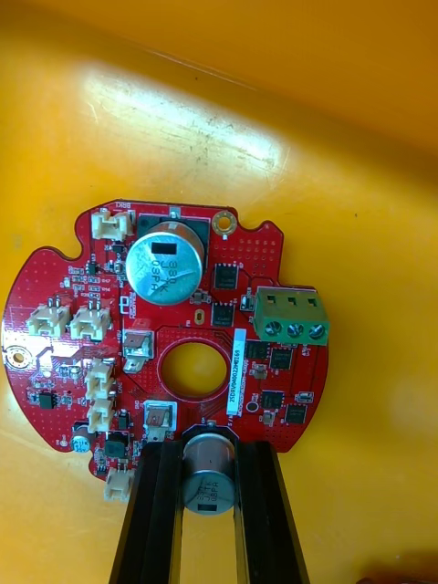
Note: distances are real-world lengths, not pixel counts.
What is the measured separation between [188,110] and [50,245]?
56 millimetres

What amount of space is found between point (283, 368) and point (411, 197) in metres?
0.06

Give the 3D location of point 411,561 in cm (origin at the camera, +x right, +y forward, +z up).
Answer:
(6.2, 11.0, -8.6)

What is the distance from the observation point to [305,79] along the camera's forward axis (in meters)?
0.09

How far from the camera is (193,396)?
10.8 cm

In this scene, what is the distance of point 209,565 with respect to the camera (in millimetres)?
125

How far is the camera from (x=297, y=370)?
0.337ft

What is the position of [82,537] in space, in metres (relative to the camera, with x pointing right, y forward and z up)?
(-0.047, 0.130, -0.093)

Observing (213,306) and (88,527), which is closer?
(213,306)

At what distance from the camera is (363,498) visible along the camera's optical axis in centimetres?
11.0

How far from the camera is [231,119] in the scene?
0.306ft

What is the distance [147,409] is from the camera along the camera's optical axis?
4.26 inches

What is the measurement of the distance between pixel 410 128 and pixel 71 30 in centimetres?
9.1

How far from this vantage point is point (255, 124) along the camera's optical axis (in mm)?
93

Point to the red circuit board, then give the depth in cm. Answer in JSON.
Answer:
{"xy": [274, 383], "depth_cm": 10.4}

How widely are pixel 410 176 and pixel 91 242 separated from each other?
0.282 ft

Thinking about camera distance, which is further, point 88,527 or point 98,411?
point 88,527
